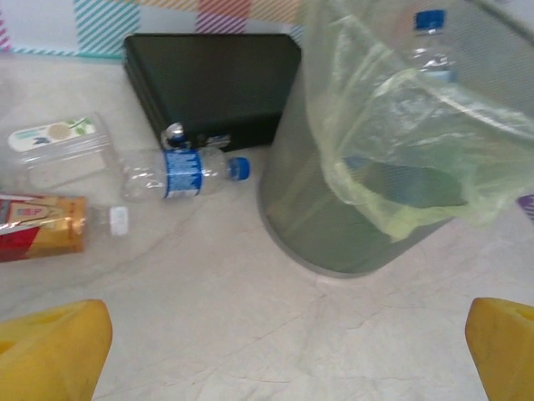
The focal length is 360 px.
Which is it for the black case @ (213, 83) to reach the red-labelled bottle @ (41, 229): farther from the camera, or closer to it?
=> Closer.
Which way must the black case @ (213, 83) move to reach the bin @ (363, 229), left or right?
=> Right.
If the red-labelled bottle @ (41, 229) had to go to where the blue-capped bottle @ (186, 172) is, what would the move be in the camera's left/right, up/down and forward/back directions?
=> Right: 10.5 centimeters, up: 5.3 centimeters, forward: 9.1 centimeters.
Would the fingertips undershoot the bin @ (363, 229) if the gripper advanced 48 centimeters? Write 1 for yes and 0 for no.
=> 0
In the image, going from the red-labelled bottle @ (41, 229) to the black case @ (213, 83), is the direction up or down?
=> Up.
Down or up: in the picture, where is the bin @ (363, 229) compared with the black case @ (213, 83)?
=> Down.
